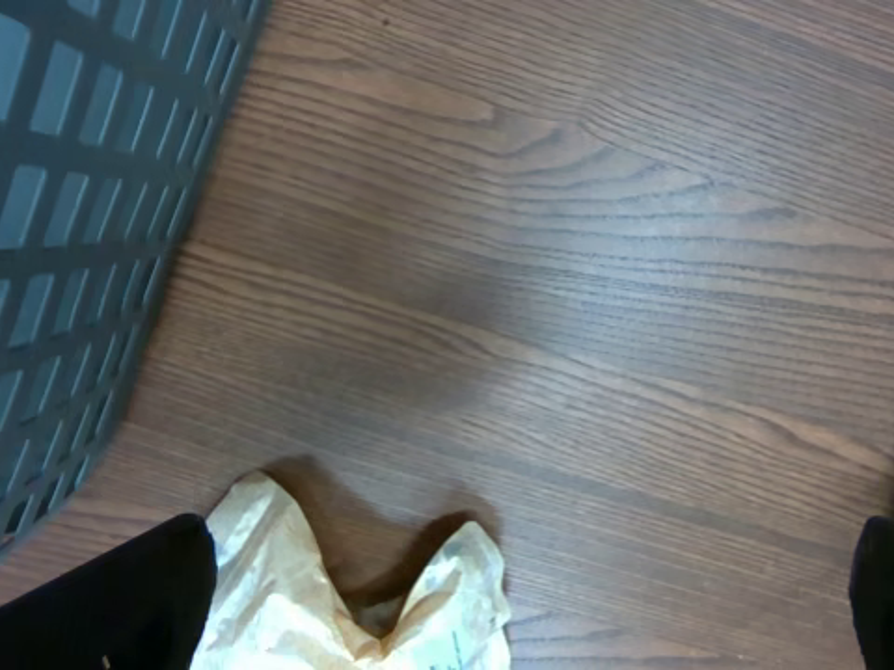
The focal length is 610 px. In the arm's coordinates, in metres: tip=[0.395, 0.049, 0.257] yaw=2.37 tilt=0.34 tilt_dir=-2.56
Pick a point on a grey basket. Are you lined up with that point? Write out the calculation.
Grey basket: pixel (81, 86)
Spot straight below the gripper: (490, 339)
Offset right in the picture ≈ -0.129 m
Offset up in the picture ≈ 0.098 m
Picture right, in the arm's axes = (cos(yaw), sin(yaw)) = (cos(2.37), sin(2.37)) = (-0.717, 0.697)
Picture up, in the arm's axes = (-sin(yaw), cos(yaw)) = (-0.697, -0.717)
Move = offset right · picture right + offset up · picture up = -0.129 · (-0.717, 0.697) + 0.098 · (-0.697, -0.717) = (0.024, -0.160) m
Target = tip + move = (0.395, 0.049) + (0.024, -0.160) = (0.419, -0.111) m
Distance to move = √(0.024² + (-0.160)²) = 0.162 m
Lined up (within 0.02 m)? 0.162 ≥ 0.02, so no
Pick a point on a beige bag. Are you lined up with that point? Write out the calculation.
Beige bag: pixel (284, 626)
Spot straight below the gripper: (490, 339)
Offset right in the picture ≈ -0.107 m
Offset up in the picture ≈ -0.143 m
Picture right, in the arm's axes = (cos(yaw), sin(yaw)) = (cos(2.37), sin(2.37)) = (-0.717, 0.697)
Picture up, in the arm's axes = (-sin(yaw), cos(yaw)) = (-0.697, -0.717)
Move = offset right · picture right + offset up · picture up = -0.107 · (-0.717, 0.697) + (-0.143) · (-0.697, -0.717) = (0.176, 0.028) m
Target = tip + move = (0.395, 0.049) + (0.176, 0.028) = (0.571, 0.077) m
Distance to move = √(0.176² + 0.028²) = 0.178 m
Lined up (within 0.02 m)? 0.178 ≥ 0.02, so no
